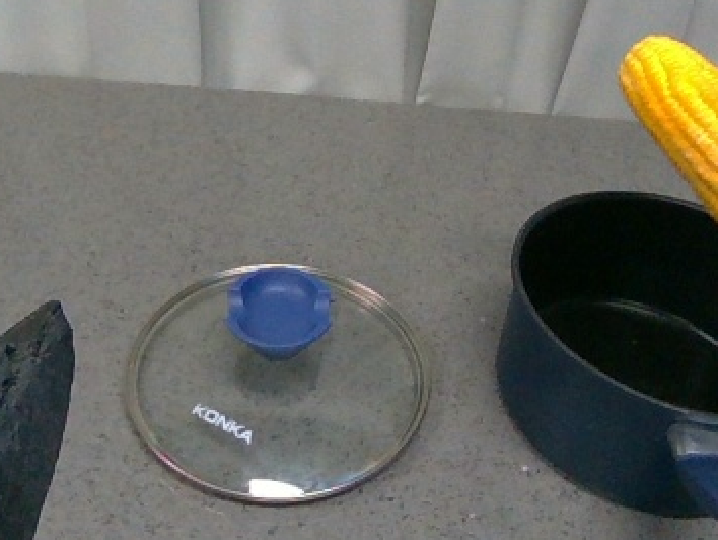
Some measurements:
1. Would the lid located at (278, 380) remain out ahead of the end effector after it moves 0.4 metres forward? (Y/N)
N
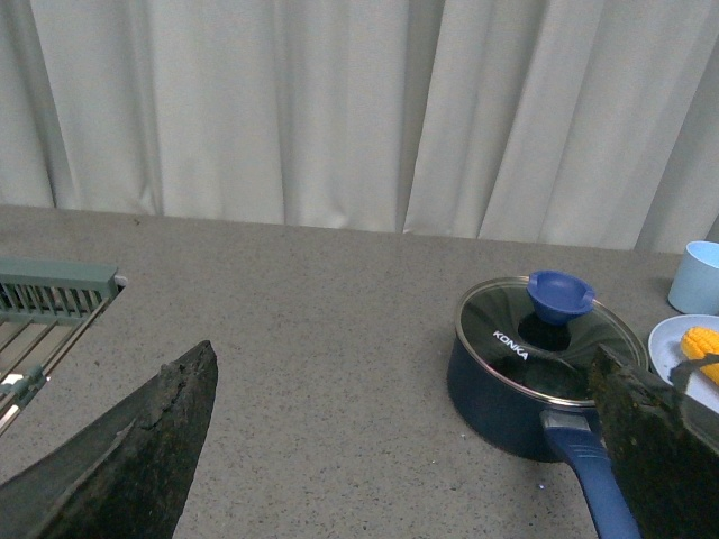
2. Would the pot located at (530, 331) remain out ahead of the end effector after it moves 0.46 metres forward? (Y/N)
N
